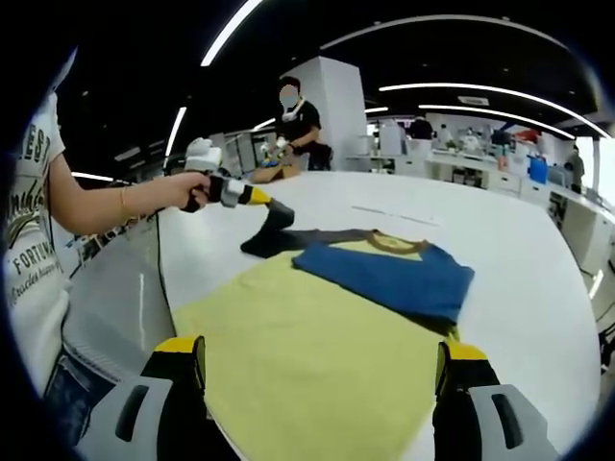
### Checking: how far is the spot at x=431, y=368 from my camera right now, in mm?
163

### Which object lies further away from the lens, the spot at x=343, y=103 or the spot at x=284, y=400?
spot at x=343, y=103

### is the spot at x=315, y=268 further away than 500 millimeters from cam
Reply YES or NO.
NO

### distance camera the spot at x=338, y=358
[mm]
201

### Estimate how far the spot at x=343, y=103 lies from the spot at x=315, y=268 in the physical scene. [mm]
3430

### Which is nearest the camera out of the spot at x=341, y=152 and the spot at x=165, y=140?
spot at x=341, y=152

